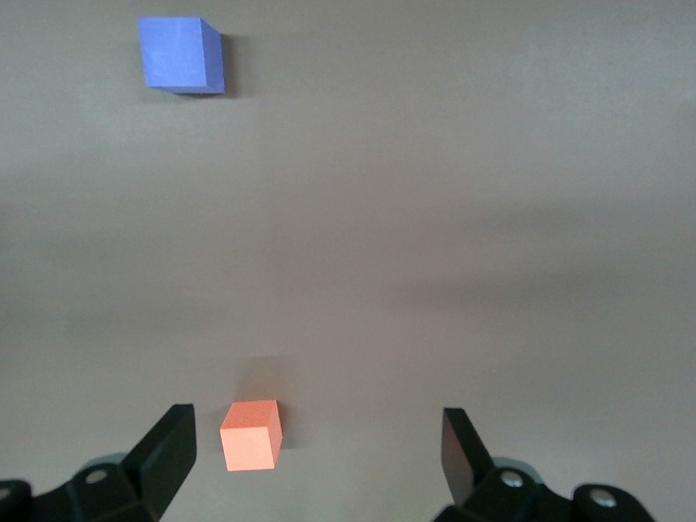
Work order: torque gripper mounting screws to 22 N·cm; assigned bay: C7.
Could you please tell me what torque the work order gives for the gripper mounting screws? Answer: The work order gives a torque of 22 N·cm.
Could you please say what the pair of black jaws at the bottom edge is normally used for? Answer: Gripping and holding objects
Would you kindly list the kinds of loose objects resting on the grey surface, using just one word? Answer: Blocks
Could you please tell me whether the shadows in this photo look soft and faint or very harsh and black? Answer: The shadows look fairly soft and faint.
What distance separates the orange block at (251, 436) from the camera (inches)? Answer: 20.5 in
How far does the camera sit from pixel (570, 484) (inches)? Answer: 24.1 in
